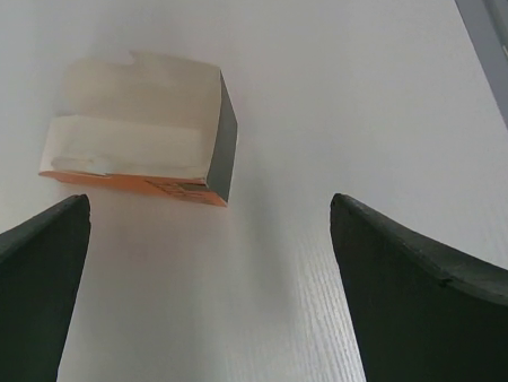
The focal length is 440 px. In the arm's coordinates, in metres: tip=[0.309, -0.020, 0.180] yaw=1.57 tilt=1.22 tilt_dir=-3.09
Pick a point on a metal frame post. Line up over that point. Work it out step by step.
Metal frame post: pixel (500, 28)
Spot straight below the gripper: (240, 255)
Error right in the picture ≈ 0.201 m
Error up in the picture ≈ 0.165 m
Picture right, in the arm's axes = (cos(yaw), sin(yaw)) = (cos(1.57), sin(1.57)) = (0.001, 1.000)
Picture up, in the arm's axes = (-sin(yaw), cos(yaw)) = (-1.000, 0.001)
Move = error right × picture right + error up × picture up = 0.201 × (0.001, 1.000) + 0.165 × (-1.000, 0.001) = (-0.165, 0.201) m
Target = tip + move = (0.309, -0.020) + (-0.165, 0.201) = (0.144, 0.181) m
Length of the move = √((-0.165)² + 0.201²) = 0.260 m
Lined up before the move (within 0.02 m)? 0.260 ≥ 0.02, so no
